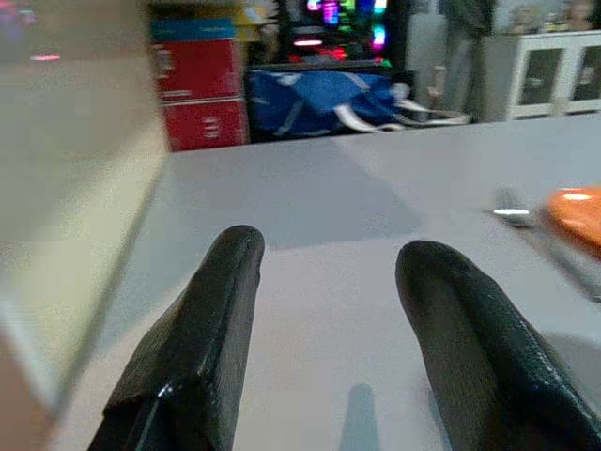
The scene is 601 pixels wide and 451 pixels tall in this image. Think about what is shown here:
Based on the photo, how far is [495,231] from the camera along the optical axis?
40.7 centimetres

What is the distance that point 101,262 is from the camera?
331 millimetres

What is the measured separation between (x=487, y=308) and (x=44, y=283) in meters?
0.256

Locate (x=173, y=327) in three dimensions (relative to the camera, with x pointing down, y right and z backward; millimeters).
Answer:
(17, -22, -64)

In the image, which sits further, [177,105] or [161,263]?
[177,105]

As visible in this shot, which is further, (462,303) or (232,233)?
(232,233)

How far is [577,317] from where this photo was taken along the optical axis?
0.284m

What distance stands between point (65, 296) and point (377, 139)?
66.1cm

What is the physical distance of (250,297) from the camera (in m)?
0.087

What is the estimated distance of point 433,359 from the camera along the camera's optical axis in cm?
8.6

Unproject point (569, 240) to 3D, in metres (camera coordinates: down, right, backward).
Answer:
(0.015, 0.269, -0.385)

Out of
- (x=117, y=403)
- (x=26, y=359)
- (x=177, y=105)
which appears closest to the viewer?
(x=117, y=403)

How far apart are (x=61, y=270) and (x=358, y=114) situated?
79.7 centimetres

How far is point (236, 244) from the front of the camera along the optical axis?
0.294ft

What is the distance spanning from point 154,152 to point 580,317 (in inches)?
23.70

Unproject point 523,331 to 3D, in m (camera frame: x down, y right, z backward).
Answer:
(0.018, 0.037, -0.064)

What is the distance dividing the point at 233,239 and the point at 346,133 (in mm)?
848

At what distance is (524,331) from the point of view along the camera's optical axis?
64 mm

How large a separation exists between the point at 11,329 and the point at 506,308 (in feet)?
0.780

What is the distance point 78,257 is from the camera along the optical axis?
0.942 ft

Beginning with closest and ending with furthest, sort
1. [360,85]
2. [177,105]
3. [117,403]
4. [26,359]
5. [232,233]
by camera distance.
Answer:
[117,403]
[232,233]
[26,359]
[177,105]
[360,85]

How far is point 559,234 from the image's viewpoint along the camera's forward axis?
15.59 inches
